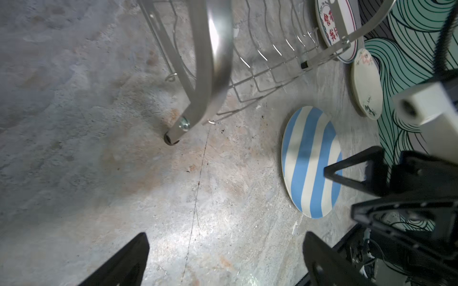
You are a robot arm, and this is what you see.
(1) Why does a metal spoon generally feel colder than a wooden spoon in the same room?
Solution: Metal conducts heat away from the hand more quickly than wood does.
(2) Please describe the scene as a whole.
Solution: A metal wire rack stands on a mottled grey surface, with a blue and white striped plate lying nearby and other decorated plates towards the upper right. A black robotic gripper reaches in from the right, and dark gripper fingers are visible along the bottom edge. A green fabric with a wavy line pattern appears in the upper right corner.
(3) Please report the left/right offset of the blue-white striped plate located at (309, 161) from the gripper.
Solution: 17.0 cm to the right
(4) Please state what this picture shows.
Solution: The picture shows a grey, worn-looking surface with a metal wire rack, several plates and parts of robotic grippers in view.
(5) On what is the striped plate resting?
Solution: The striped plate is resting on the grey, mottled surface.
